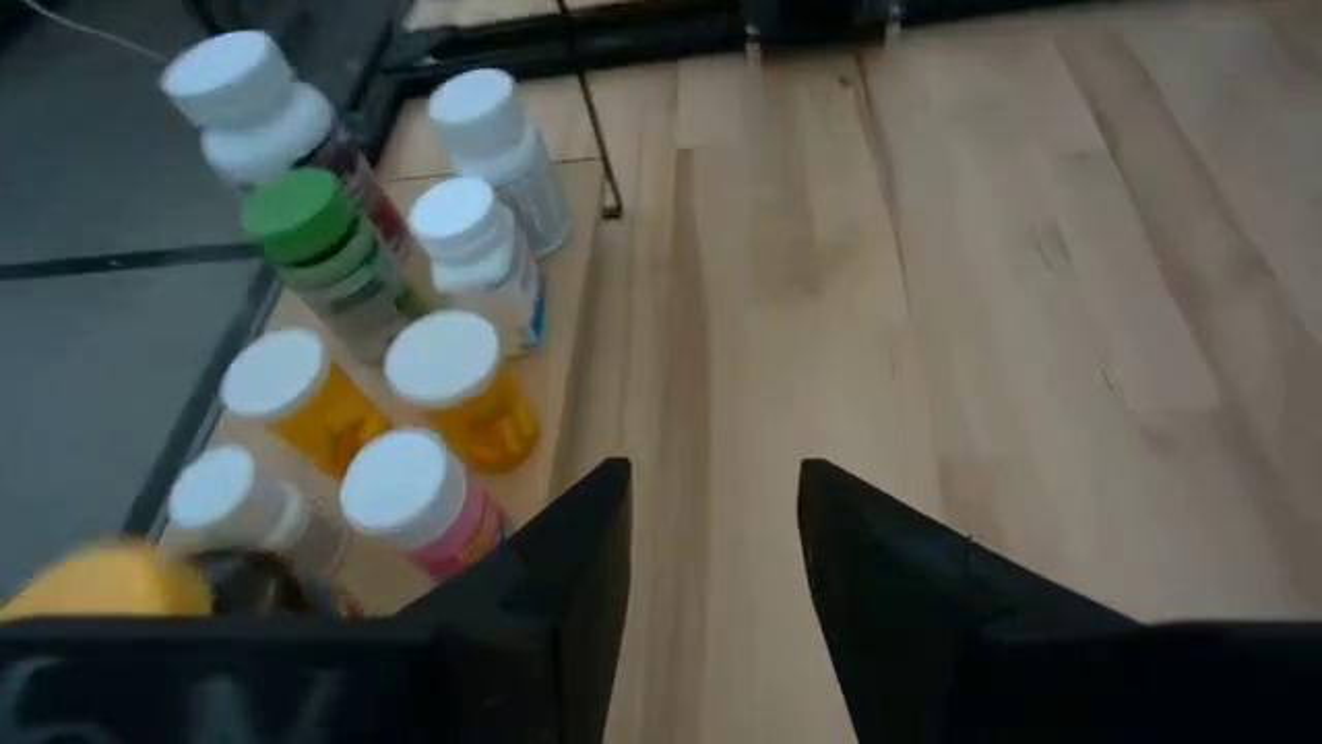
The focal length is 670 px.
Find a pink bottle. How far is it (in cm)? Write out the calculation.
Pixel: (416, 505)
Edges: (384, 536), (463, 469)
Span in the image = √((463 − 384)² + (536 − 469)²) = 104 px
True span ≈ 3.3 cm
Distance = focal length × true span ÷ span in the image = 670 × 3.3 ÷ 104 = 21.3 cm
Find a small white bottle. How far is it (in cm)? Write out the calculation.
Pixel: (488, 135)
Edges: (460, 75), (548, 252)
Span in the image = √((548 − 460)² + (252 − 75)²) = 198 px
True span ≈ 9.9 cm
Distance = focal length × true span ÷ span in the image = 670 × 9.9 ÷ 198 = 33.5 cm
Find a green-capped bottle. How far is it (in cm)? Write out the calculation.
Pixel: (333, 261)
Edges: (296, 291), (375, 231)
Span in the image = √((375 − 296)² + (291 − 231)²) = 99 px
True span ≈ 4.6 cm
Distance = focal length × true span ÷ span in the image = 670 × 4.6 ÷ 99 = 31.1 cm
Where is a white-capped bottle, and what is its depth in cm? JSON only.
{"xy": [232, 505], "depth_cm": 23.4}
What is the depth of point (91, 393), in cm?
172.0
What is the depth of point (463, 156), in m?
0.32
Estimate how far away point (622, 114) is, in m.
0.53
